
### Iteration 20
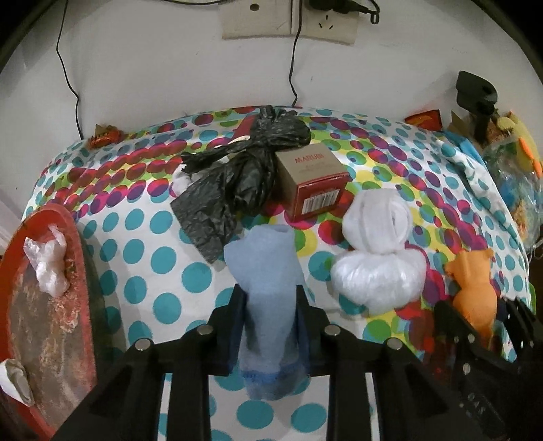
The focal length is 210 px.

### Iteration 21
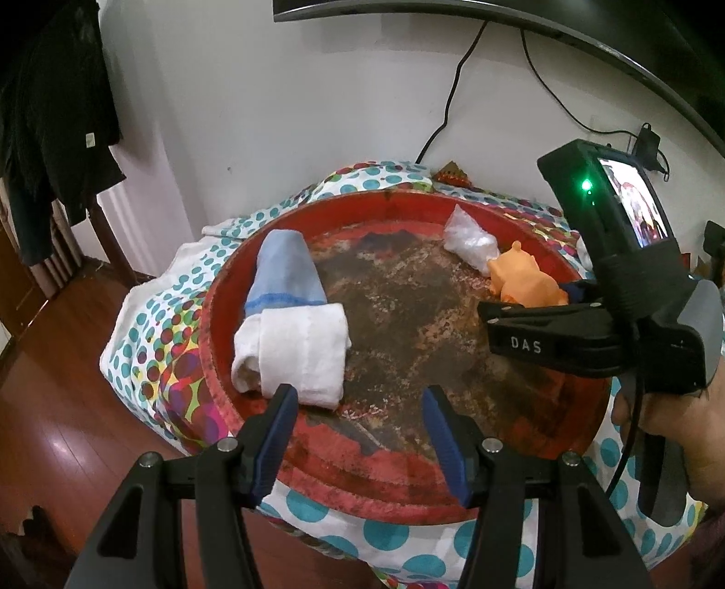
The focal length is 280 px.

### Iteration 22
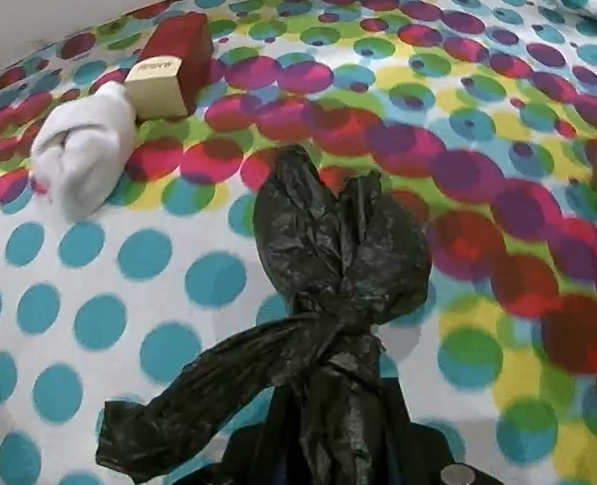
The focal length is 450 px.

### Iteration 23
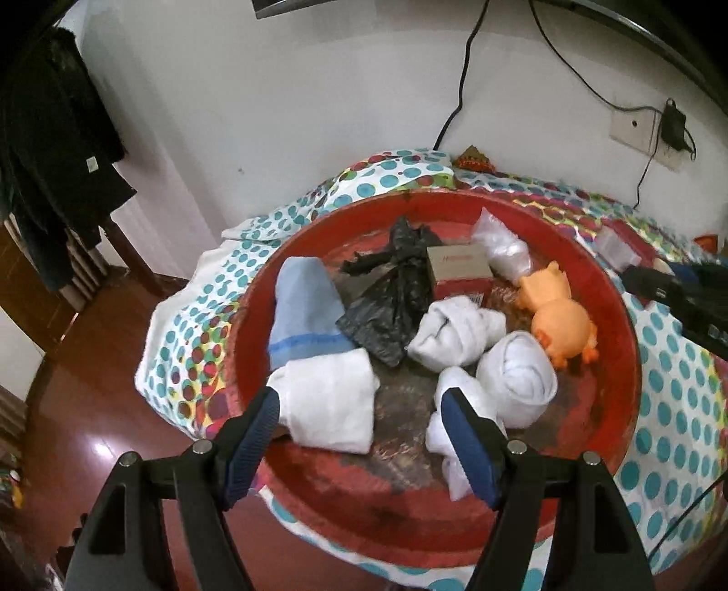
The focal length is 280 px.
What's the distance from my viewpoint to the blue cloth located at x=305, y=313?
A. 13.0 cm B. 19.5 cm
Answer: B.
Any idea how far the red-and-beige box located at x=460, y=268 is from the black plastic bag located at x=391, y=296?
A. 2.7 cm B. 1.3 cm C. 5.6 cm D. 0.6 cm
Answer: C.
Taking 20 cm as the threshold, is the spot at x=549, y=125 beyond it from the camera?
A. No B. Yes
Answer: B.
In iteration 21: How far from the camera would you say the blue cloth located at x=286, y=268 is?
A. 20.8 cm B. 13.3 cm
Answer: A.
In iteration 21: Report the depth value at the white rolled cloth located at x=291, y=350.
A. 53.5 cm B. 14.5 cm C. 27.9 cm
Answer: B.
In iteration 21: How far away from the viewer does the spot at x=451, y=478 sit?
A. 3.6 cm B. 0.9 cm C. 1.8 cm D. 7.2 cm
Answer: D.
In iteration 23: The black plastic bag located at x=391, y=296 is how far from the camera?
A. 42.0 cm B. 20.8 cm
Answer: B.
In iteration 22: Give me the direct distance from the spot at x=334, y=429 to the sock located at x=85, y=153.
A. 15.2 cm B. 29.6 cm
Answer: A.
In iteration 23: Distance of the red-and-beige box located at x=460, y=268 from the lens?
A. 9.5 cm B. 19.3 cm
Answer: B.
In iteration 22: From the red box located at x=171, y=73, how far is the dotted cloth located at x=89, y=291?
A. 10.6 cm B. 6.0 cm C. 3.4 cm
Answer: A.
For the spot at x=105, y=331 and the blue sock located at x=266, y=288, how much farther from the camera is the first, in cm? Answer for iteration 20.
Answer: 2.1 cm
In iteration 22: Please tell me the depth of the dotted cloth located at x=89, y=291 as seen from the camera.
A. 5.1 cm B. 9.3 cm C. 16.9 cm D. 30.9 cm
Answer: C.
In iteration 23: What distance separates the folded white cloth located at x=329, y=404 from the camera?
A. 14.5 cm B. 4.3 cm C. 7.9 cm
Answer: A.
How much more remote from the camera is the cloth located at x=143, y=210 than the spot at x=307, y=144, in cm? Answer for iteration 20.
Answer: 2.4 cm
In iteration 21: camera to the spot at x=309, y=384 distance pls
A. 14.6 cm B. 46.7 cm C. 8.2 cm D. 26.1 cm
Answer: A.
